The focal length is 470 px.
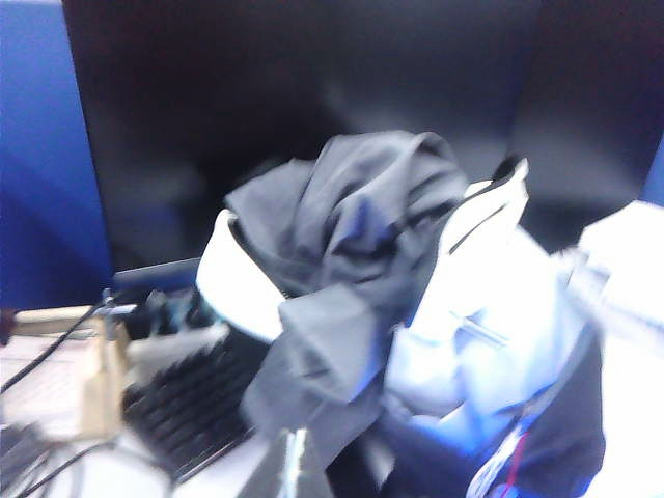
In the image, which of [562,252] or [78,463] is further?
[562,252]

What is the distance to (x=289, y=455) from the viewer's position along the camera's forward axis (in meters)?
0.092

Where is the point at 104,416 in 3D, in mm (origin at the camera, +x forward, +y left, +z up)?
(539, 269, -189)

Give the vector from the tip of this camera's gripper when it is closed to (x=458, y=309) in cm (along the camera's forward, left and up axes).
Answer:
(32.5, -11.4, -1.5)

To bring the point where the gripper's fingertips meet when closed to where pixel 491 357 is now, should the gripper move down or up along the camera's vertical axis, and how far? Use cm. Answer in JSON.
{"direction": "down", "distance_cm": 6.1}

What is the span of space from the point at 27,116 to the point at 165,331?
1.089 feet

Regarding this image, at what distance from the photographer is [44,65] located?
57.8cm

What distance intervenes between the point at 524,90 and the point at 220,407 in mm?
621

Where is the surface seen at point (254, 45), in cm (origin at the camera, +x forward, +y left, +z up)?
(51.7, 9.4, 22.4)

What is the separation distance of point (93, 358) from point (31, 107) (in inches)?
12.82

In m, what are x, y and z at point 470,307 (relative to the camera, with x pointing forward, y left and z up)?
(0.429, -0.118, -0.052)

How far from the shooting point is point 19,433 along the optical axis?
492 mm

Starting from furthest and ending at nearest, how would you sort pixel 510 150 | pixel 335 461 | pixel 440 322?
pixel 510 150 → pixel 335 461 → pixel 440 322

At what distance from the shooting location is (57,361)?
520 mm

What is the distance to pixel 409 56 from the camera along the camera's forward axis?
0.610m

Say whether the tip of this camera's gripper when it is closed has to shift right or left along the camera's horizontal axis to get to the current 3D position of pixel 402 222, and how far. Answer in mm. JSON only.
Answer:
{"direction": "right", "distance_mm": 68}

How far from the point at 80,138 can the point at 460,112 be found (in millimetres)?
529

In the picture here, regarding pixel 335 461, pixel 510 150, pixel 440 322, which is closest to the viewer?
pixel 440 322

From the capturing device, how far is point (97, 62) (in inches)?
18.22

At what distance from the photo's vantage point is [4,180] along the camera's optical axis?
614 mm

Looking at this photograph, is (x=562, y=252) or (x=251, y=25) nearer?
(x=251, y=25)

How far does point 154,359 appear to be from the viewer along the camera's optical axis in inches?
25.79

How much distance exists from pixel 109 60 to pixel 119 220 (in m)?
0.181

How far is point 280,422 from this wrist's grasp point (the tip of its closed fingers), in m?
0.430

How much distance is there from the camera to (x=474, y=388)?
43.7cm

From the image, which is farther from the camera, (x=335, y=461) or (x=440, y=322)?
(x=335, y=461)

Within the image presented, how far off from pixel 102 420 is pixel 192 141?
33.5cm
